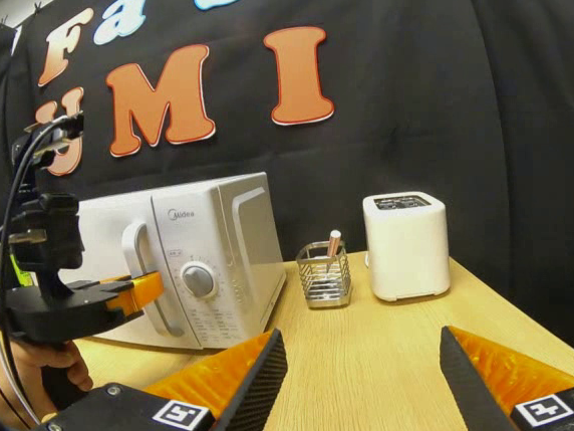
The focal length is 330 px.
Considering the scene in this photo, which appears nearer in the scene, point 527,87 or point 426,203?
point 426,203

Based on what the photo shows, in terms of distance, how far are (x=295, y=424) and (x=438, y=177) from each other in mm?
697

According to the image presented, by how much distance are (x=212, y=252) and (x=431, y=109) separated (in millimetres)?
663

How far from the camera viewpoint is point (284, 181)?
79.3 centimetres

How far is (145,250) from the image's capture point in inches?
13.59

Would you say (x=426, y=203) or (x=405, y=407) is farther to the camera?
(x=426, y=203)

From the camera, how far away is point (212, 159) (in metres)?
0.81

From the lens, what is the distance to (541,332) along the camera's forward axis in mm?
254

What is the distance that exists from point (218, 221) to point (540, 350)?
0.38m

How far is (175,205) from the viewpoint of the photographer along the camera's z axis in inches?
13.50

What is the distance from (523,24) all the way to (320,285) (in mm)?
811

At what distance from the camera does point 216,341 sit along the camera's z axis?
1.248 ft

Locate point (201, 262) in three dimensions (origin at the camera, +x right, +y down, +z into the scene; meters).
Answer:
(-0.098, 0.060, 0.350)

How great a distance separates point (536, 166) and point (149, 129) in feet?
3.29

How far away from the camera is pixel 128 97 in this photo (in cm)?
80.6

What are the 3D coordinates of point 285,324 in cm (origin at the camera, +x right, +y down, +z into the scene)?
(-0.9, 18.3, 45.5)

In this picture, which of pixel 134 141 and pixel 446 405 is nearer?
pixel 446 405

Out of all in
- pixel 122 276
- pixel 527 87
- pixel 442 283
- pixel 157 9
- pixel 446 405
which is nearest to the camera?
pixel 446 405

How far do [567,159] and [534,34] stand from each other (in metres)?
0.35

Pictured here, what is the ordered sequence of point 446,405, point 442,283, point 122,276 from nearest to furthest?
point 446,405, point 122,276, point 442,283

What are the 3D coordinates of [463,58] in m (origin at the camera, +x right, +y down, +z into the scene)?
(0.448, -0.475, 0.658)

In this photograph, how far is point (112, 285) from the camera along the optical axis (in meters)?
0.29

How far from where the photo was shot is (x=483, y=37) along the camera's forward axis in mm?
628
